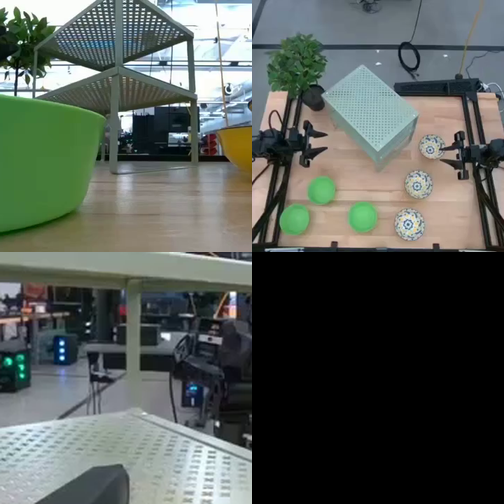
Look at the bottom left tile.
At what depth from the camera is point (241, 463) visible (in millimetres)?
315

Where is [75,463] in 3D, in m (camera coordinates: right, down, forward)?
(-0.034, 0.060, 0.320)

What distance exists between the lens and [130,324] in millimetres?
441

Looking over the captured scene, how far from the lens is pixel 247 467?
1.005 feet

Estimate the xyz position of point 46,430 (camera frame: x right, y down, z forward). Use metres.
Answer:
(-0.066, 0.045, 0.389)

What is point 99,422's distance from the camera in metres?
0.413

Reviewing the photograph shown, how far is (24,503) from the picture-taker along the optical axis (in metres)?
0.260

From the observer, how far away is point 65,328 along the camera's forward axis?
4.895 meters

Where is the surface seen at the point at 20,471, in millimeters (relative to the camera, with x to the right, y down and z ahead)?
(-68, 62, 302)

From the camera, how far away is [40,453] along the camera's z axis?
1.105ft

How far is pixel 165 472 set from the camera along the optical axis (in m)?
0.303

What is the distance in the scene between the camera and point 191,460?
0.321m
